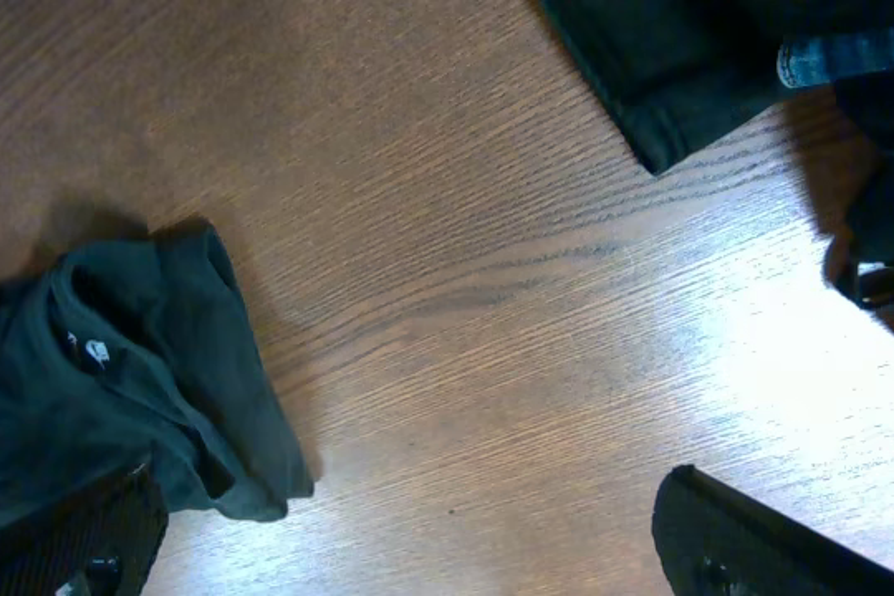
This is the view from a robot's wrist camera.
does the gripper need to shift right to line up with the dark blue garment at pixel (818, 60)
=> yes
need to line up on the black garment at pixel (674, 58), how much each way
=> 9.4 centimetres to the right; 6.9 centimetres up
From the tips of the fingers, how far forward along the approach axis is the black garment at pixel (674, 58)?
=> 13.6 centimetres
Robot, how far forward along the gripper's axis is the dark blue garment at pixel (818, 60) from your fingertips?
=> 9.3 centimetres
Report the dark blue garment at pixel (818, 60)'s offset above or below the gripper's aim line in the gripper's frame.
=> 6.9 centimetres up
